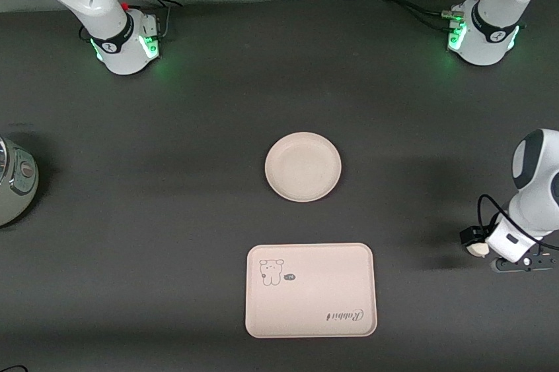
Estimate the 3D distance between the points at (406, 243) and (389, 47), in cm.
58.7
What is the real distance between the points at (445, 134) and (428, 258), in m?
0.345
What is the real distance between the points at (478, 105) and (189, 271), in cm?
88.6
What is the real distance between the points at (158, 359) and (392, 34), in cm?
108.5
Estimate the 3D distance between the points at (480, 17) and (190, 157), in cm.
84.1
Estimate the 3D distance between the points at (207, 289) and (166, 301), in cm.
9.9
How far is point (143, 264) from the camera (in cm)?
107.0
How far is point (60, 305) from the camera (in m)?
1.043
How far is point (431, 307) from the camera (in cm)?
100.2
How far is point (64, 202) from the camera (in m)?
1.135
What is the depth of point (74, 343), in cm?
101.0
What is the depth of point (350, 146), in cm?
115.6
